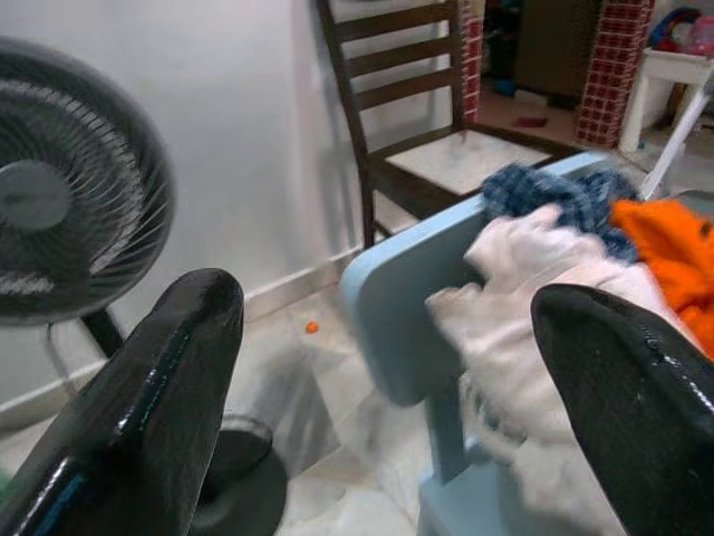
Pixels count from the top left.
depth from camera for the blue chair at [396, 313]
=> 42.4 centimetres
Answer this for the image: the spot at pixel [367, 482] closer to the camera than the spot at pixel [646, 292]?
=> No
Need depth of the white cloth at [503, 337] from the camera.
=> 30.1 centimetres
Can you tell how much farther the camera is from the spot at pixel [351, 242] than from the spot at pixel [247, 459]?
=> 41.4 centimetres
